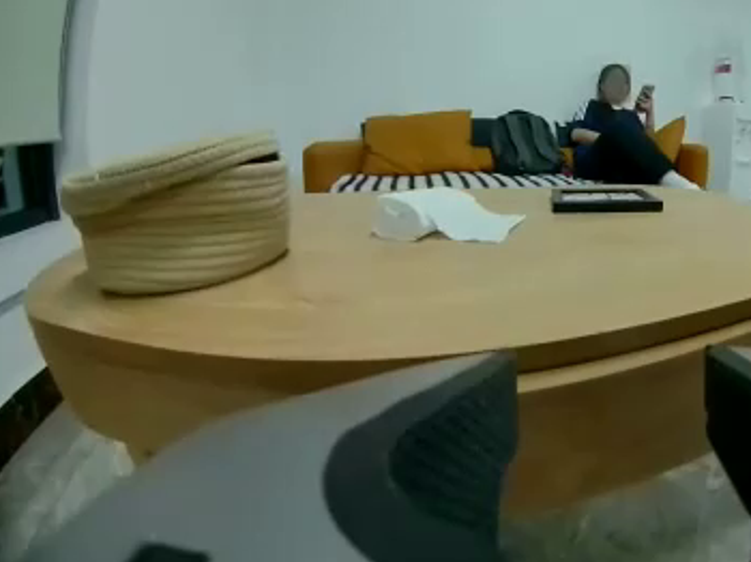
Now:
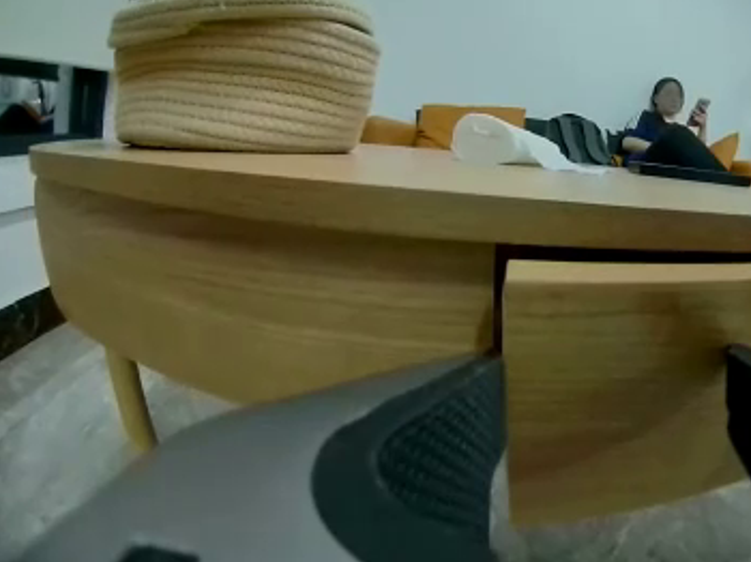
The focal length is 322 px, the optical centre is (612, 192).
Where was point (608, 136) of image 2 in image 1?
[556, 128]
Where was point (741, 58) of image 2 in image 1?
[686, 37]
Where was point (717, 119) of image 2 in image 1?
[663, 104]
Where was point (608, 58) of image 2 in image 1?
[550, 49]
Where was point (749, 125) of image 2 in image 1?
[697, 105]
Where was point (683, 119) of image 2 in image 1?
[630, 104]
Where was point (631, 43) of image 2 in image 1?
[573, 31]
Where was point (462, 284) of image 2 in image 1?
hidden
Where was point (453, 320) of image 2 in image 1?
hidden
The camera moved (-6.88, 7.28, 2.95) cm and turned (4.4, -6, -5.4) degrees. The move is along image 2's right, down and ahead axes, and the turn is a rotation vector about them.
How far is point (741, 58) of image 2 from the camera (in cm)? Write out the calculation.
Same point in image 1: (686, 37)
Lens distortion: too large to triangulate
Estimated depth ≈ 206.1 cm
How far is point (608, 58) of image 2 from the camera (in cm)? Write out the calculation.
Same point in image 1: (550, 49)
Lens distortion: too large to triangulate
Estimated depth ≈ 179.3 cm
